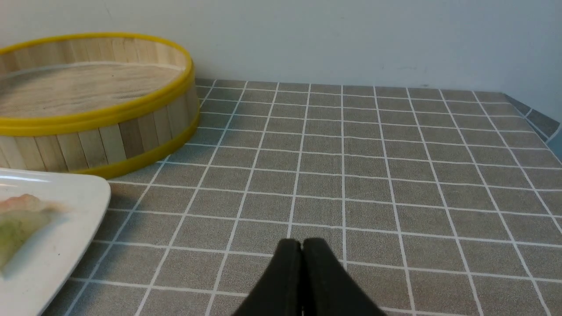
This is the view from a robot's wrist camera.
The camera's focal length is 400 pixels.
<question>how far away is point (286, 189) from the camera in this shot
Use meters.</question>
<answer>It's about 0.391 m away.</answer>
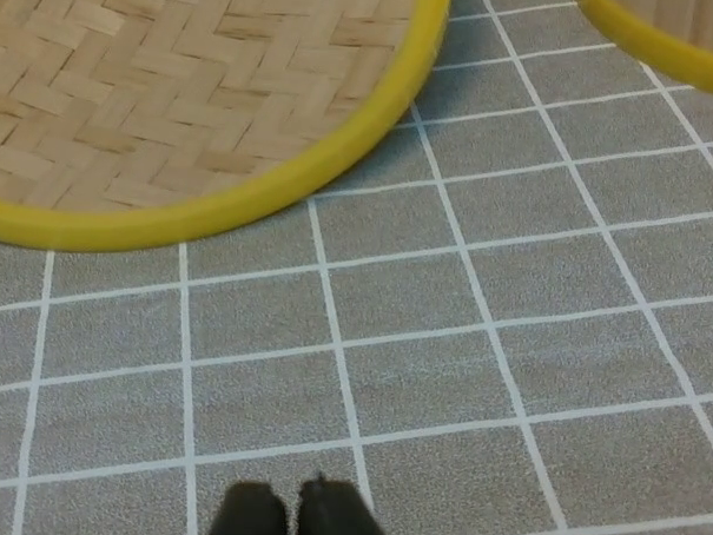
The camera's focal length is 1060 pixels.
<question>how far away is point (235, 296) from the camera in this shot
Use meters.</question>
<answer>It's about 0.352 m away.</answer>
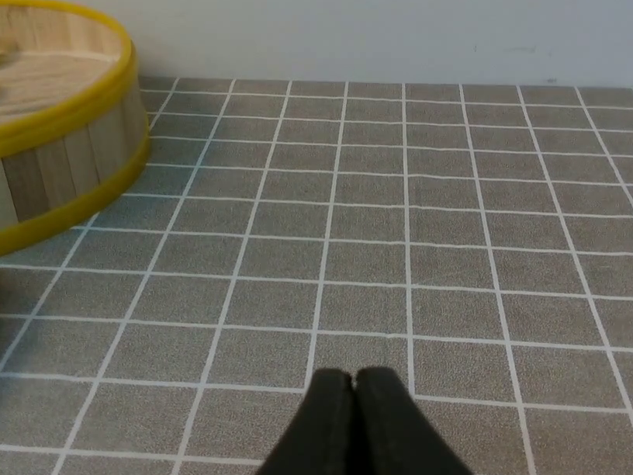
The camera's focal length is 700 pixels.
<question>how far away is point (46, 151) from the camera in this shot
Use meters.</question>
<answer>It's about 0.393 m away.</answer>
